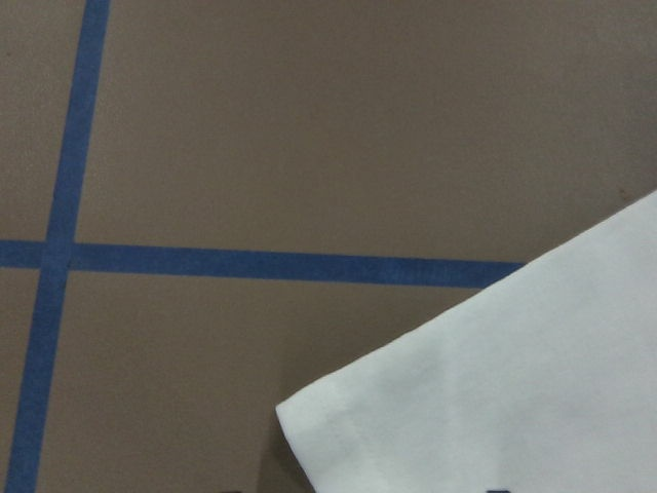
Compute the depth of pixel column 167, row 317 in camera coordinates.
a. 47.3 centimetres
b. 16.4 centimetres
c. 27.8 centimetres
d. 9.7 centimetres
b.

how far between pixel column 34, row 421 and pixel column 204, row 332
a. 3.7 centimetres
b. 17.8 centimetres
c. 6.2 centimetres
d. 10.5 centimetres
c.

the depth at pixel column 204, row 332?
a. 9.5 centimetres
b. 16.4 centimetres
b.

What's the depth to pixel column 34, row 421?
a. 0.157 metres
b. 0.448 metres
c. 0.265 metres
a.

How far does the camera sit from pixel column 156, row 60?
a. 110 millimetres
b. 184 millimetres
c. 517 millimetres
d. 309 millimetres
b.

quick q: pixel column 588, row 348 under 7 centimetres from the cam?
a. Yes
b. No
b.

